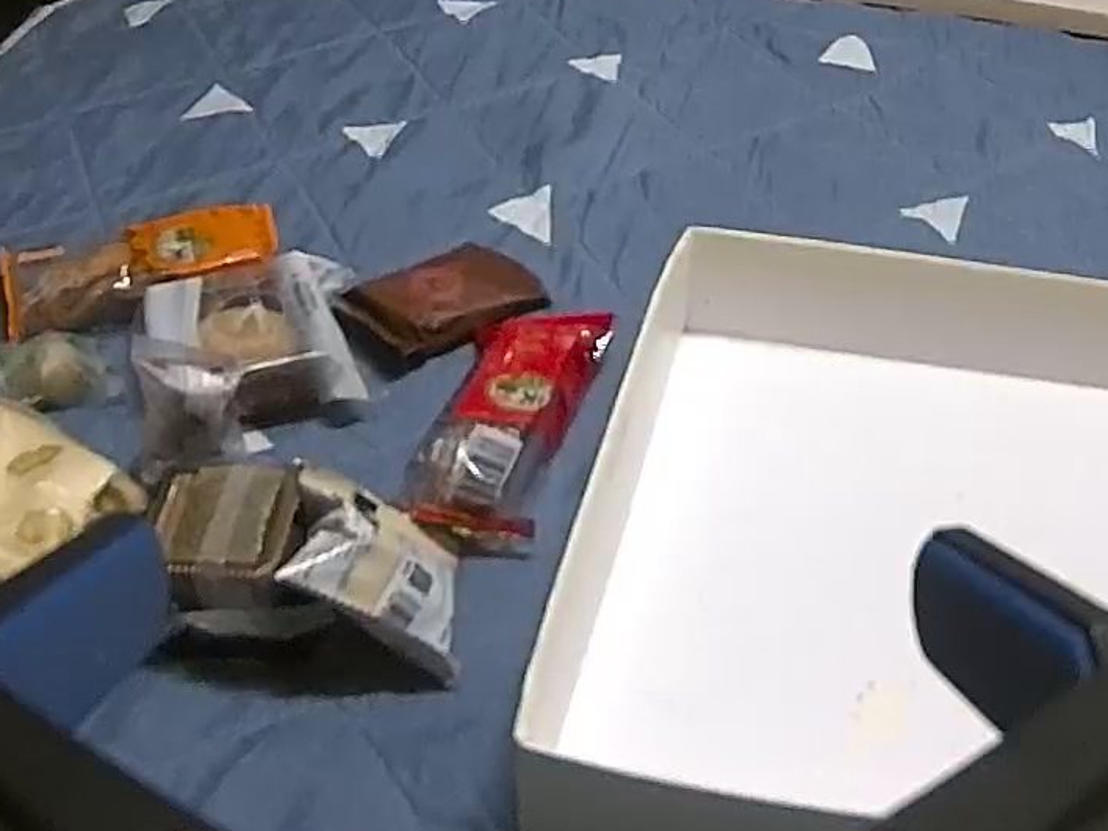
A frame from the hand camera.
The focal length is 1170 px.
Left/right direction to push the white tray @ (731, 675) to the red snack packet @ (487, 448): left.
For the red snack packet versus the white tray @ (731, 675) in the camera frame, the vertical direction is up.
